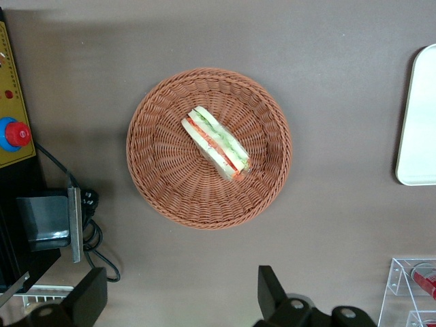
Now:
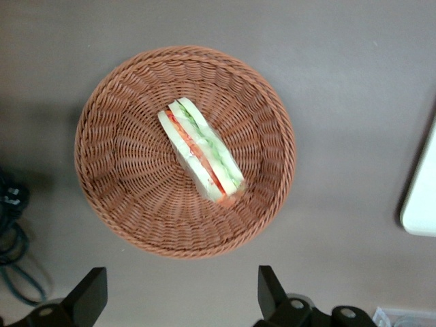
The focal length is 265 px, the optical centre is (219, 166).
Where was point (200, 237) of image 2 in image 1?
[228, 211]
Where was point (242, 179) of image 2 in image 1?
[248, 158]
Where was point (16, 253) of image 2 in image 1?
[95, 242]
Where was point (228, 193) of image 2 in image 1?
[239, 170]
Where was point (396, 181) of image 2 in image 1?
[386, 144]
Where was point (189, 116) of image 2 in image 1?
[204, 119]
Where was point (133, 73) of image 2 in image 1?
[160, 95]
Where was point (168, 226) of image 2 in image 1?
[202, 206]
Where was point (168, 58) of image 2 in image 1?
[182, 80]
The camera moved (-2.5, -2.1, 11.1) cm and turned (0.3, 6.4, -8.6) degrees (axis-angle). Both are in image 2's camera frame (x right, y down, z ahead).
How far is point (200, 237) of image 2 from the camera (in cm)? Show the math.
In image 1: (228, 211)
Lens distortion: small
Without the rotation = (228, 211) rotated by (-0.3, -6.4, 8.6) degrees = (191, 211)
Shift in y = 211 - 237 = -26 px
Pixels from centre = 211 - 166 = 45 px
Depth = (focal length * move down - pixels from centre * move ahead) / shift = (265 * (-2.1) - 45 * 11.1) / (-26) = (-556.5 - 499.5) / (-26) = -1056 / (-26) = 40.6 cm
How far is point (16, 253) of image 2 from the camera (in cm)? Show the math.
In image 1: (95, 242)
Lens distortion: small
Without the rotation = (95, 242) rotated by (-0.3, -6.4, 8.6) degrees = (46, 225)
Shift in x = 46 - 16 = 30 px
Pixels from centre = 46 - 219 = -173 px
Depth = (focal length * move right - pixels from centre * move ahead) / shift = (265 * (-2.5) - (-173) * 11.1) / 30 = (-662.5 - (-1920.3)) / 30 = 1257.8 / 30 = 41.9 cm
